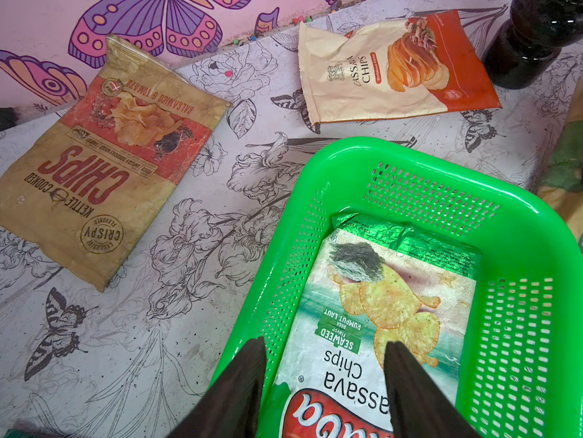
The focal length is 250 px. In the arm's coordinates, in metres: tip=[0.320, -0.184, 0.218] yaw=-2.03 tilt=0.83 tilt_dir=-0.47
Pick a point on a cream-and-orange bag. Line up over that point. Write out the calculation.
Cream-and-orange bag: pixel (399, 69)
Spot straight below the gripper: (325, 328)
Gap right in the image ≈ 0.116 m
Gap up in the image ≈ 0.344 m
Image right, in the arm's axes = (cos(yaw), sin(yaw)) = (cos(-2.03), sin(-2.03)) = (-0.443, -0.896)
Image up, in the arm's axes = (-sin(yaw), cos(yaw)) = (0.896, -0.443)
Move = gap right × image right + gap up × image up = 0.116 × (-0.443, -0.896) + 0.344 × (0.896, -0.443) = (0.257, -0.256) m
New position = tip + move = (0.320, -0.184) + (0.257, -0.256) = (0.577, -0.440) m
Length of the move = √(0.257² + (-0.256)²) = 0.363 m
Already lined up (within 0.02 m)? 0.363 ≥ 0.02, so no
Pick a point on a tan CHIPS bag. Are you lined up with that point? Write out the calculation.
Tan CHIPS bag: pixel (81, 195)
Spot straight below the gripper: (325, 328)
Gap right in the image ≈ -0.313 m
Gap up in the image ≈ 0.148 m
Image right, in the arm's axes = (cos(yaw), sin(yaw)) = (cos(-2.03), sin(-2.03)) = (-0.443, -0.896)
Image up, in the arm's axes = (-sin(yaw), cos(yaw)) = (0.896, -0.443)
Move = gap right × image right + gap up × image up = -0.313 × (-0.443, -0.896) + 0.148 × (0.896, -0.443) = (0.271, 0.215) m
New position = tip + move = (0.320, -0.184) + (0.271, 0.215) = (0.591, 0.031) m
Length of the move = √(0.271² + 0.215²) = 0.346 m
Lined up (within 0.02 m)? 0.346 ≥ 0.02, so no
